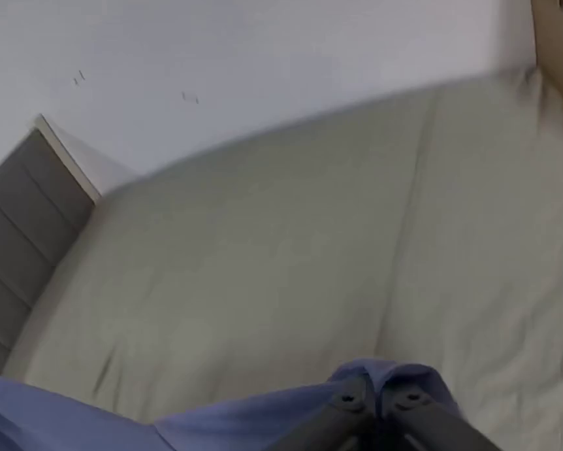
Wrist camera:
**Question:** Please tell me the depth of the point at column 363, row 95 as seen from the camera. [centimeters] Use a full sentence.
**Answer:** The camera is separated from the point at column 363, row 95 by 90.5cm.

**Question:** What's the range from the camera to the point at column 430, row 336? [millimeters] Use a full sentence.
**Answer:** The distance from the camera to the point at column 430, row 336 is 393mm.

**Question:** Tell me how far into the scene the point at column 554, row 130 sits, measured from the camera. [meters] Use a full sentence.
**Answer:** The point at column 554, row 130 is at a depth of 0.526m.

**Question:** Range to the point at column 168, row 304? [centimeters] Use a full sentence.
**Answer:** Measured from the camera, the point at column 168, row 304 is 66.3cm away.

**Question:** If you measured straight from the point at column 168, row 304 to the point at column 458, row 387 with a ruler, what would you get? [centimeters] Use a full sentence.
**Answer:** The estimated distance from the point at column 458, row 387 to the point at column 168, row 304 is 51.0cm.

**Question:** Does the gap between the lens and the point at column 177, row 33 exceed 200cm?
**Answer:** No.

